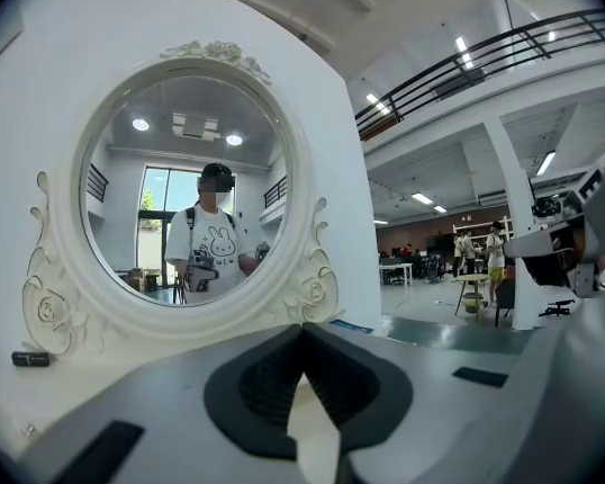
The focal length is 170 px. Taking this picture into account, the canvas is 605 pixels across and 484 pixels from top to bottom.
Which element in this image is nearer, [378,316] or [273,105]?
[273,105]

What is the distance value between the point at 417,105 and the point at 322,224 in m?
3.342

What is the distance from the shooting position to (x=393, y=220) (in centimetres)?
527.0

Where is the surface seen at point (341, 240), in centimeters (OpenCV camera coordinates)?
(12.2, -0.5, 52.6)

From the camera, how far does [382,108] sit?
7.598 feet

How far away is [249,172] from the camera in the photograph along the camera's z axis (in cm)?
36.6

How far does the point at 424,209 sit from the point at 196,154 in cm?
611.6

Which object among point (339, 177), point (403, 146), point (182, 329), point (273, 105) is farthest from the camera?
point (403, 146)

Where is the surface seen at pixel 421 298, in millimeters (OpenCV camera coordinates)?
(2709, 1322, 3348)

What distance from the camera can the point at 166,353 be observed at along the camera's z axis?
0.207 m

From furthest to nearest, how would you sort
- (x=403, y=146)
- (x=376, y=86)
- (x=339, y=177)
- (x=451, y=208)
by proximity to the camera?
(x=451, y=208) > (x=376, y=86) > (x=403, y=146) > (x=339, y=177)

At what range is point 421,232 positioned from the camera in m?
5.129

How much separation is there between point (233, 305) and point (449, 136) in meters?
2.794

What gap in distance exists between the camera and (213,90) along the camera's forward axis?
315mm

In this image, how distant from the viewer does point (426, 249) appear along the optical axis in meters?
4.957

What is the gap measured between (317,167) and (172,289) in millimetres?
489

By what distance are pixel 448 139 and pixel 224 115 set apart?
2.666 m

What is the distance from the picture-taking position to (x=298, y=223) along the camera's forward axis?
0.364m

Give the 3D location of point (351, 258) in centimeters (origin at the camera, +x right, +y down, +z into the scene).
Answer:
(16.1, 5.4, 54.7)

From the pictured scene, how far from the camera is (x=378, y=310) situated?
61.9 cm

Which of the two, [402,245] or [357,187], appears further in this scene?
[402,245]

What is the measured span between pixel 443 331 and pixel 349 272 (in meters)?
2.377

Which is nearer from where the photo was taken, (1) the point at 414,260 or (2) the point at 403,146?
(2) the point at 403,146
